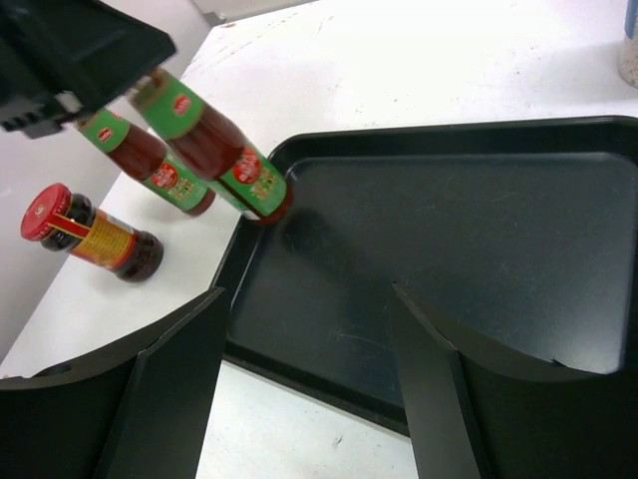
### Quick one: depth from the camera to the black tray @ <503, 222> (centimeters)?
29.2 cm

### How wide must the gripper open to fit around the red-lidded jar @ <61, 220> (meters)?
0.056 m

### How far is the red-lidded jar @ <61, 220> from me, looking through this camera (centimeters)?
38.8 cm

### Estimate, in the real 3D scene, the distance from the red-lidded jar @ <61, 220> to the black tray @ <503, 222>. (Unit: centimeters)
40.8 cm

